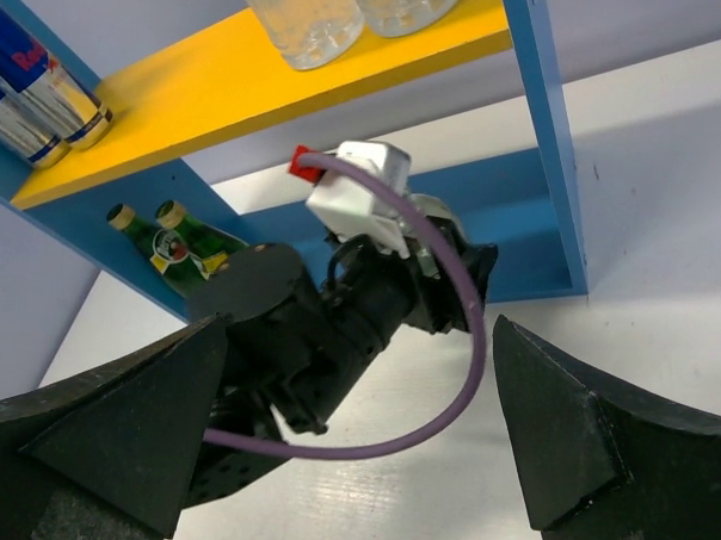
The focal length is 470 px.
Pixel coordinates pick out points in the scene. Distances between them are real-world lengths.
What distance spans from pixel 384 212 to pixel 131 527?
20.7 cm

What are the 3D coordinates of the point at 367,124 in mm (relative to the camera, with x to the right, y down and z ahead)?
(10, -224, 721)

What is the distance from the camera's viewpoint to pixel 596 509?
0.076 meters

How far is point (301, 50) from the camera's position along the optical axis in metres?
0.307

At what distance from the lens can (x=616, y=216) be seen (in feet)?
1.489

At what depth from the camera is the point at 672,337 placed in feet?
1.215

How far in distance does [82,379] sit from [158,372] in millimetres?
16

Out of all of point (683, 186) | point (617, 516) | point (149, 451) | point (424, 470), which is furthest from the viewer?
point (683, 186)

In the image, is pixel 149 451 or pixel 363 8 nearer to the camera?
pixel 149 451

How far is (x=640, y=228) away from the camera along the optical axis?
43.6cm

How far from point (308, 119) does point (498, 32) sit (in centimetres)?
52.8

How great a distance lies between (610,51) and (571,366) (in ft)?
2.012

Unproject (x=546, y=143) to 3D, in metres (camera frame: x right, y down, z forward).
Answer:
(0.118, -0.080, 0.294)

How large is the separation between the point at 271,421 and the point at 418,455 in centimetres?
19.2

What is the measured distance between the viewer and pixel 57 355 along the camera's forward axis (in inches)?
31.24

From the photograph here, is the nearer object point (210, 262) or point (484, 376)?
point (484, 376)

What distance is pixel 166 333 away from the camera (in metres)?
0.688

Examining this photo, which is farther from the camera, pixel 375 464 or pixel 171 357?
pixel 375 464

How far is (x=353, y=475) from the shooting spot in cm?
43.5

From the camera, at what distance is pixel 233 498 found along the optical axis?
0.481 m

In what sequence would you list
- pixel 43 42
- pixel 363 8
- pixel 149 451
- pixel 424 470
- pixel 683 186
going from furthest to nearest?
pixel 43 42, pixel 683 186, pixel 424 470, pixel 363 8, pixel 149 451

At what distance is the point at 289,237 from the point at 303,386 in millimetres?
409

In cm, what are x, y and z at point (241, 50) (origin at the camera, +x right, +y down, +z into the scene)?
(-10.0, -18.5, 39.7)
